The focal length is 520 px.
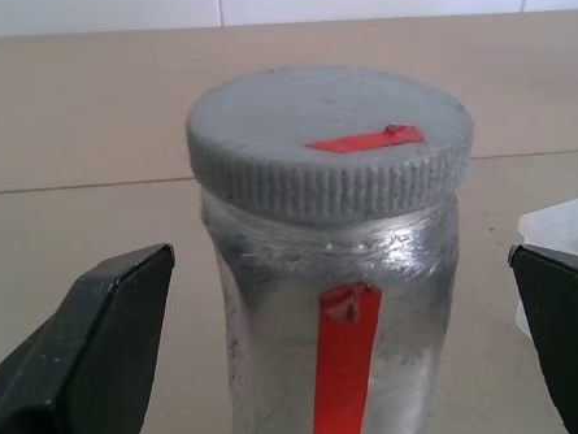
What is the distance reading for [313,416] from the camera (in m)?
0.098

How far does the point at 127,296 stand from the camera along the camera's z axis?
76mm

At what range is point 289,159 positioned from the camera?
0.071 m

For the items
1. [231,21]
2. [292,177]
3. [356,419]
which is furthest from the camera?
[231,21]

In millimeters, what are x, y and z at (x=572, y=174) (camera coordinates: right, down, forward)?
(172, -26, 307)

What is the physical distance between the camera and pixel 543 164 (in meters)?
0.318

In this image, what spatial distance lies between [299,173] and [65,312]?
0.121 ft

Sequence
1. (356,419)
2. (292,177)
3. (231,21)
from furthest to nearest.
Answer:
(231,21), (356,419), (292,177)

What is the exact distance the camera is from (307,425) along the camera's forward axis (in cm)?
10.0

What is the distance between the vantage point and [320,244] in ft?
0.250

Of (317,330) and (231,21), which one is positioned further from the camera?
(231,21)

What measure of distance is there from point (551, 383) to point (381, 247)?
0.040 metres

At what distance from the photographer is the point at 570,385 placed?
79mm

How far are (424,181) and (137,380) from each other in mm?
53

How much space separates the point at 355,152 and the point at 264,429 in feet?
0.216

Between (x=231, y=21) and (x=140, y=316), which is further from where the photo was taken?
(x=231, y=21)

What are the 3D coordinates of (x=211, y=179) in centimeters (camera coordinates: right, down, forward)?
(-1.2, -0.6, 8.0)

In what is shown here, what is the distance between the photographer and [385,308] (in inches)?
3.37

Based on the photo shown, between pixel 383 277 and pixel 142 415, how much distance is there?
44 millimetres

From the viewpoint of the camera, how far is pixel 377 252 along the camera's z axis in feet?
0.258

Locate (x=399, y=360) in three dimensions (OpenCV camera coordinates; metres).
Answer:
(0.021, 0.027, 0.094)
